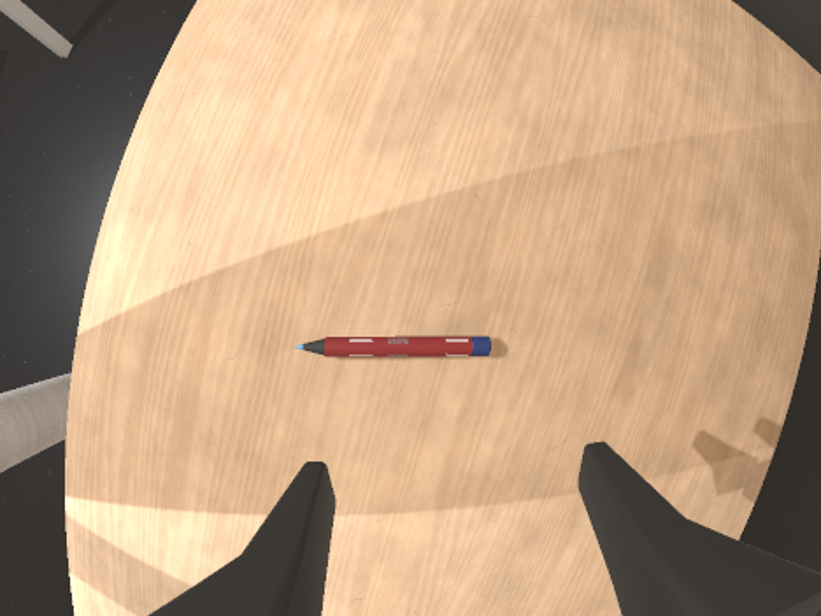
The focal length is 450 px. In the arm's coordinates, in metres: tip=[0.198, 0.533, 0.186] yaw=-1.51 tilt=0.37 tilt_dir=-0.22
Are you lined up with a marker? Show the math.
Marker: pixel (399, 346)
Spot straight below the gripper: (402, 353)
Gap right in the image ≈ -0.002 m
Gap up in the image ≈ 0.005 m
Image right, in the arm's axes = (cos(yaw), sin(yaw)) = (cos(-1.51), sin(-1.51)) = (0.061, -0.998)
Image up, in the arm's axes = (-sin(yaw), cos(yaw)) = (0.998, 0.061)
Move = gap right × image right + gap up × image up = -0.002 × (0.061, -0.998) + 0.005 × (0.998, 0.061) = (0.005, 0.002) m
Target = tip + move = (0.198, 0.533) + (0.005, 0.002) = (0.203, 0.535) m
Distance to move = √(0.005² + 0.002²) = 0.005 m
Lined up (within 0.02 m)? 0.005 < 0.02, so yes
